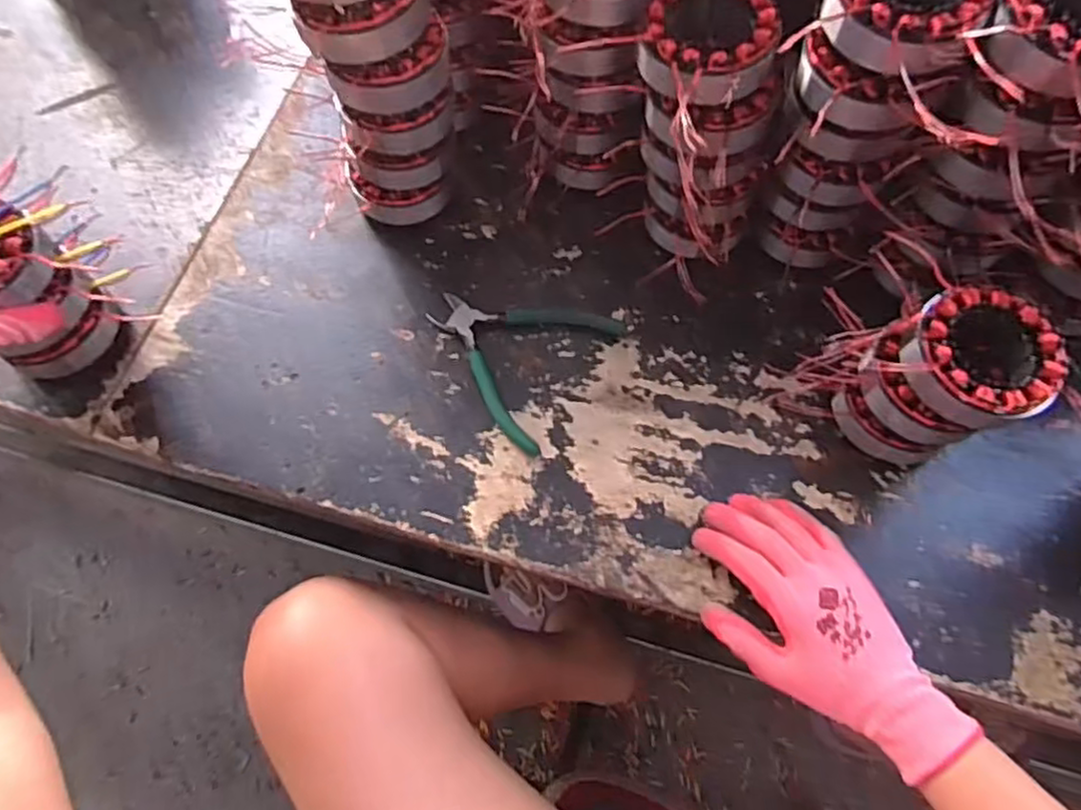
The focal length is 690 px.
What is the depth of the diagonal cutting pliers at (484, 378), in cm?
53.8
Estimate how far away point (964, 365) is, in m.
0.42
